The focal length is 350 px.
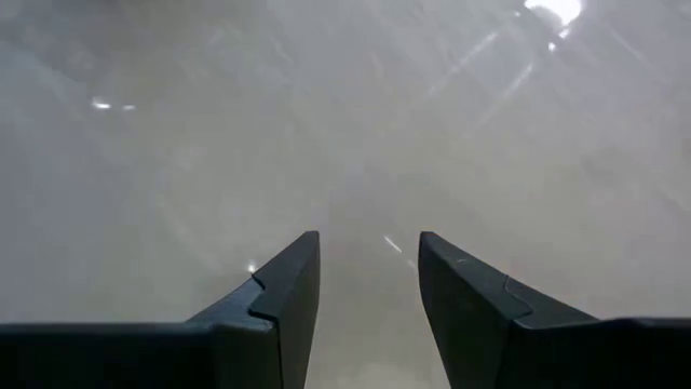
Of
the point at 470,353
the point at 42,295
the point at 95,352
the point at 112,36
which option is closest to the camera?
the point at 95,352

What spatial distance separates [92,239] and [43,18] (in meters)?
0.132

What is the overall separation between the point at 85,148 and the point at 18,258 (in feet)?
0.207

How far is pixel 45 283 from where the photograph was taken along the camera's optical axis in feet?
0.563

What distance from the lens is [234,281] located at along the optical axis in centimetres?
17.7

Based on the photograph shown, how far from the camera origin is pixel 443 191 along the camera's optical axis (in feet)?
0.628

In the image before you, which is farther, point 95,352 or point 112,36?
point 112,36

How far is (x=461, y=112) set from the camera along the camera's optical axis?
201mm

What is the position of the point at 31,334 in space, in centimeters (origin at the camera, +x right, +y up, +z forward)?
(-3.1, -1.4, 3.4)

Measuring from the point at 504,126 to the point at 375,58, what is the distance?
0.278 ft

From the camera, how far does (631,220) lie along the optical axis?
0.638ft

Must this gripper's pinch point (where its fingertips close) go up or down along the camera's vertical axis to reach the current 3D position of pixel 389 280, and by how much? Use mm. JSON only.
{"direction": "down", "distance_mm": 26}

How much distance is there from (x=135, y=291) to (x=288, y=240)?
3.15 inches

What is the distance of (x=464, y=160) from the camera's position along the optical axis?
19.6 cm

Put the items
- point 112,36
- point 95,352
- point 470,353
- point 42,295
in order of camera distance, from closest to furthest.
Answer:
point 95,352
point 470,353
point 42,295
point 112,36

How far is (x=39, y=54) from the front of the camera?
0.193 m

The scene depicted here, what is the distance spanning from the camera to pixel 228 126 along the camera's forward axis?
191 mm

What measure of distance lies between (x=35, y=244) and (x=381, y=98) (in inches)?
7.74

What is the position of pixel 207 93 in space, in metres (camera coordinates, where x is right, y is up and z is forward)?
(-0.076, 0.056, 0.194)

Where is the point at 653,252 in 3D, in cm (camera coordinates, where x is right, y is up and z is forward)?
(17.2, -3.3, 19.2)

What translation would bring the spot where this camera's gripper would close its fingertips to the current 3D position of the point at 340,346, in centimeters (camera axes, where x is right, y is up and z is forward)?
(-1.2, -5.8, 6.5)

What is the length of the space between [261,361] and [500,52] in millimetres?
222

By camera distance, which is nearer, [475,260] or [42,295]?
[475,260]

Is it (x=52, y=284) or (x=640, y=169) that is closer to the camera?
(x=52, y=284)

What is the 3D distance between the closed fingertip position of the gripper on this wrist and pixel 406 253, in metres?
0.079

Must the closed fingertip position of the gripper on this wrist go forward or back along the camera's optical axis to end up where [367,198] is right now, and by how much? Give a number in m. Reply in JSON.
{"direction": "forward", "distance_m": 0.079}

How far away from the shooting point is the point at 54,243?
0.576 feet
